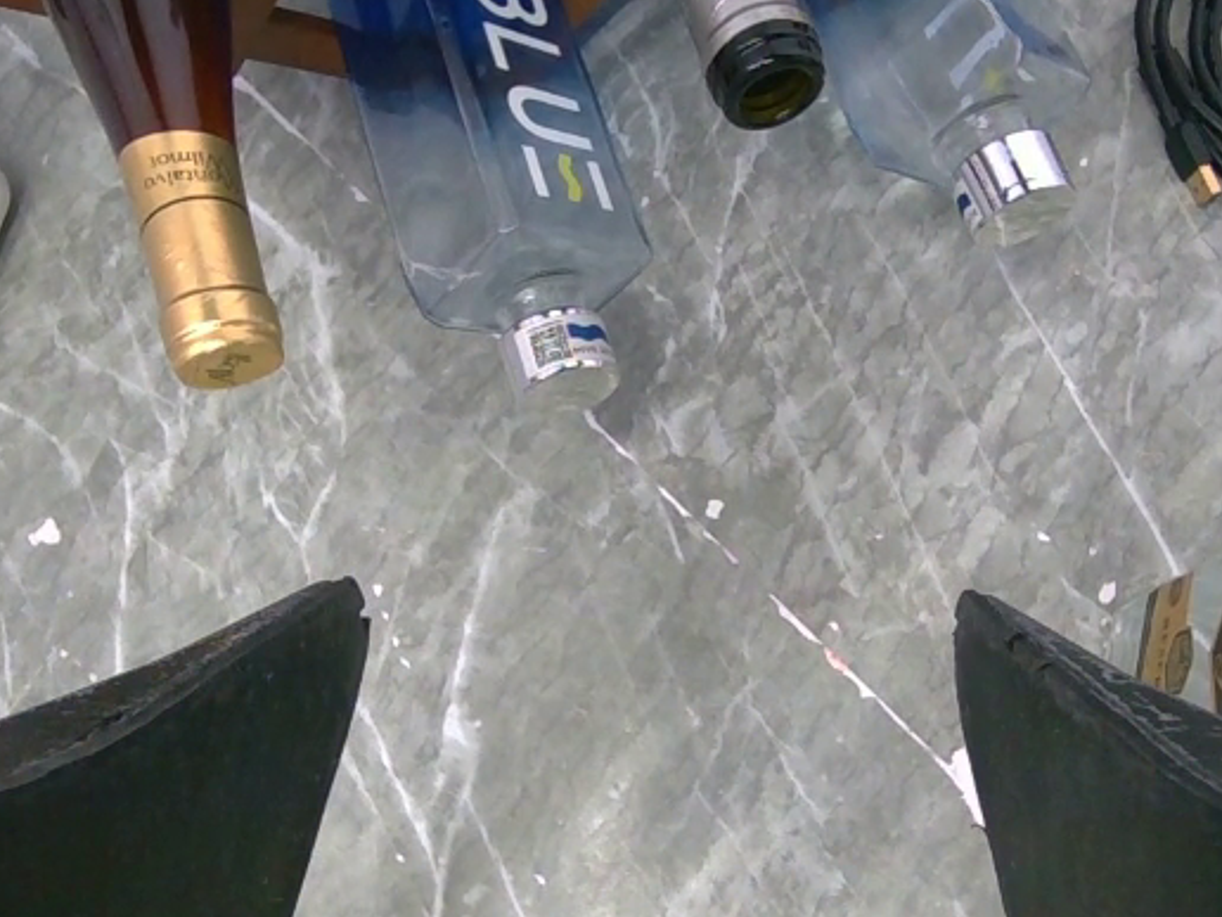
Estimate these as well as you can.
Direction check: does moving the black cap @ (766, 69) to the gold cap @ (181, 164) mean going left or right in the image? Format: JSON -> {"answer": "left"}
To get the blue bottle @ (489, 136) over to the black cap @ (766, 69), would it have to go right or left in the image? Format: JSON -> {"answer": "right"}
In the photo, is the silver cap @ (1017, 190) further right or further left than the blue bottle? Format: JSON -> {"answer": "right"}
